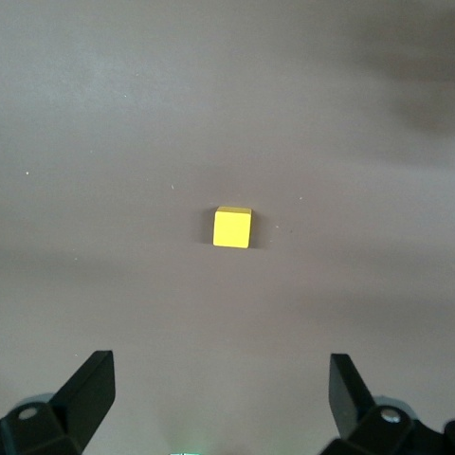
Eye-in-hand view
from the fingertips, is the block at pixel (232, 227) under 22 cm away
No.
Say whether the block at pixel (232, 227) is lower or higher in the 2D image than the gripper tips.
Higher.
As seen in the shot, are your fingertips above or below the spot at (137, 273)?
Below.
